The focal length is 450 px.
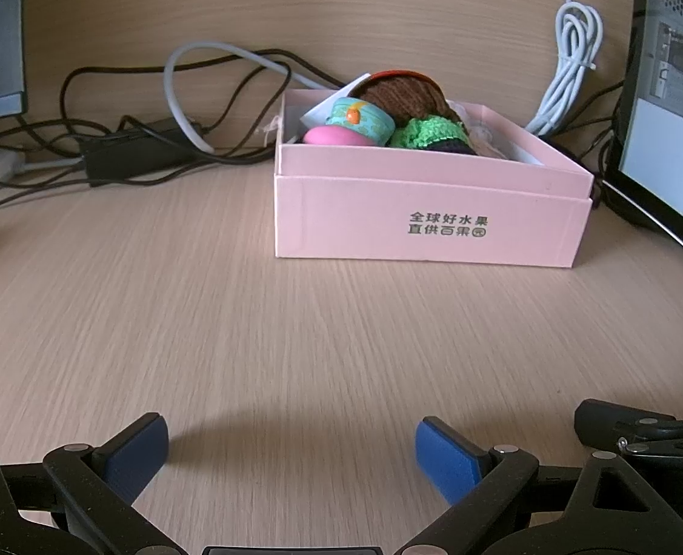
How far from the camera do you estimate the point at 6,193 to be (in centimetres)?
33.8

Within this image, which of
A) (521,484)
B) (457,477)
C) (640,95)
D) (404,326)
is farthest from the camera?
(640,95)

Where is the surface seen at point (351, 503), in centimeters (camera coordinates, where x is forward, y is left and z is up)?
(13.5, -0.5, -7.3)

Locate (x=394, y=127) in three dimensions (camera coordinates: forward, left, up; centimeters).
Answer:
(27.7, -3.5, 9.5)

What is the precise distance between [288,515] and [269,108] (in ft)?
1.242

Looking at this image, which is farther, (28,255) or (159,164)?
(159,164)

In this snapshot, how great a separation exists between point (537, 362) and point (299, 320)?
0.386ft

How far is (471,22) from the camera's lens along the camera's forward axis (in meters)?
0.390

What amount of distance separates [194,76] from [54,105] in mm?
155

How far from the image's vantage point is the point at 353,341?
0.675ft

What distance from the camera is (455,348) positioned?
206 mm

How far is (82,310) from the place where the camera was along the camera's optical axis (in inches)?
8.16

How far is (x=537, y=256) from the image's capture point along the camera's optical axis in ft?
0.903

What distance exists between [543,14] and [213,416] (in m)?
0.478

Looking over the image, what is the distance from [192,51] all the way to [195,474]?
0.377 meters

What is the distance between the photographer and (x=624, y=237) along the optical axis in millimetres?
347

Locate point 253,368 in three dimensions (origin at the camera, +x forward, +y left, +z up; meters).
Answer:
(0.185, 0.037, -0.038)

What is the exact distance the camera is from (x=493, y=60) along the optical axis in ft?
1.351

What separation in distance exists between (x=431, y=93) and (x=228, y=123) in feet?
0.704

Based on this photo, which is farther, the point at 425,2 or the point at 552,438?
the point at 425,2

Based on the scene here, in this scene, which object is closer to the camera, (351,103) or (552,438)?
(552,438)

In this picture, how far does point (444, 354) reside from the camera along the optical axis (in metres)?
0.202

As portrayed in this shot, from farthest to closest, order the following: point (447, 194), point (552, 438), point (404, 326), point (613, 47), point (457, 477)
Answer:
1. point (613, 47)
2. point (447, 194)
3. point (404, 326)
4. point (552, 438)
5. point (457, 477)
